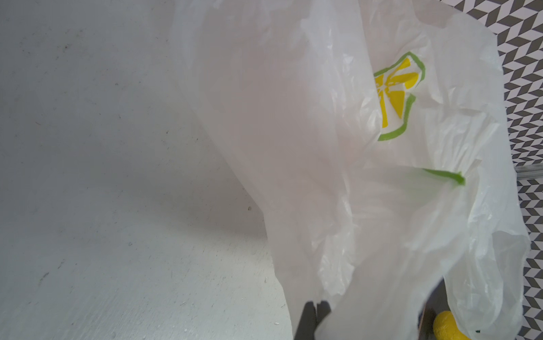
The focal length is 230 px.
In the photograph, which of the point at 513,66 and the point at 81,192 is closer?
the point at 81,192

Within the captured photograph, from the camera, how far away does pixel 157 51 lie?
0.680 feet

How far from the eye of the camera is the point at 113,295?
17.0 cm

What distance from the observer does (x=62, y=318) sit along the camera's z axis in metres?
0.158

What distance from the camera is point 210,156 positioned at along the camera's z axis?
0.211 meters

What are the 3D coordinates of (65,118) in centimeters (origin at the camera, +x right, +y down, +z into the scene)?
(-14.0, -3.3, 17.3)

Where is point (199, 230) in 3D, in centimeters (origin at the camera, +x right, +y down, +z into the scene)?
(-5.9, 4.8, 19.9)

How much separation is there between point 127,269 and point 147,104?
0.118 meters

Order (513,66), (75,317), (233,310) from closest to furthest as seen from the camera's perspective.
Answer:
(75,317) → (233,310) → (513,66)

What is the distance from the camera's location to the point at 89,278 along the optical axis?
16.6cm

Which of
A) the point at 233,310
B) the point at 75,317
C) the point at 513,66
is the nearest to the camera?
the point at 75,317

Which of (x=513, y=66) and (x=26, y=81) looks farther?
(x=513, y=66)

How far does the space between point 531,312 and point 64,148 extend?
1.030 meters

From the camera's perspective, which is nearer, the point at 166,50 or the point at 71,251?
the point at 71,251

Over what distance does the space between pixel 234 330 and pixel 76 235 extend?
138 millimetres

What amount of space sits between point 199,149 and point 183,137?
15mm

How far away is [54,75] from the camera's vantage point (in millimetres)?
174

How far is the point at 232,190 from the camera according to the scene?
8.56 inches

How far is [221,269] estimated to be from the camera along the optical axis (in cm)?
20.4

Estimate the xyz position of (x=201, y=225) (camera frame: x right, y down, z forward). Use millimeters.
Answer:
(-58, 44, 200)

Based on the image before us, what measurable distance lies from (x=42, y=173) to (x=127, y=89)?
0.250 feet

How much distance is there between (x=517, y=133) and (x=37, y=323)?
3.108 feet

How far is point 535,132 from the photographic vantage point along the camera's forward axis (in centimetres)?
54.3
